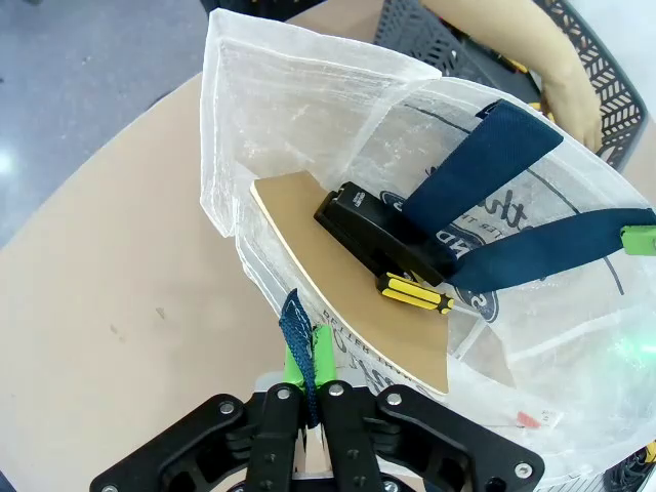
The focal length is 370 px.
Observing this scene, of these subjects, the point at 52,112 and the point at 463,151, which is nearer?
the point at 463,151

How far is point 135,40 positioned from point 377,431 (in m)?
1.703

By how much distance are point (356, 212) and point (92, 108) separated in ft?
4.837

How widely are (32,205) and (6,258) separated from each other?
3.858 ft

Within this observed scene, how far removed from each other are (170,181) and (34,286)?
20.3 centimetres

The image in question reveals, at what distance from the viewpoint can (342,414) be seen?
0.305 ft

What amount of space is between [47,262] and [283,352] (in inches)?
11.03

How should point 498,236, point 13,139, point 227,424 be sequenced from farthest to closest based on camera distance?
point 13,139 → point 498,236 → point 227,424

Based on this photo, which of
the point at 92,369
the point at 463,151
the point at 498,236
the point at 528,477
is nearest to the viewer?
the point at 528,477

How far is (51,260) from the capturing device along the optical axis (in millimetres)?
329

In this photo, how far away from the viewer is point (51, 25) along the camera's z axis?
47.50 inches

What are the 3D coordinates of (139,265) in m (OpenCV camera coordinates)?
(-0.189, 0.015, 0.343)

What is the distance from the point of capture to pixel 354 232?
0.244m

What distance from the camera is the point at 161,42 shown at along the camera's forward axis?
1259 millimetres

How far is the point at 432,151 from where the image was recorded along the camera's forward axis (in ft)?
0.662

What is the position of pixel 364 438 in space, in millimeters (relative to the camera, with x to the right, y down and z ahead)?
(9, 46, 83)

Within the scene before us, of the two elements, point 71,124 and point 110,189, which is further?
point 71,124

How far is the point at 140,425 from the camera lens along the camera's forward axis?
1.075 feet

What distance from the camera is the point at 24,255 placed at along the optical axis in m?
0.324

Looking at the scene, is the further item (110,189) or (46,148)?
(46,148)

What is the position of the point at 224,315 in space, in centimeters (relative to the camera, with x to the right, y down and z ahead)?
(-10.0, 6.2, 35.0)

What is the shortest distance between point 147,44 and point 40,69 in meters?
0.574

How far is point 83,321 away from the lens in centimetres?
33.0
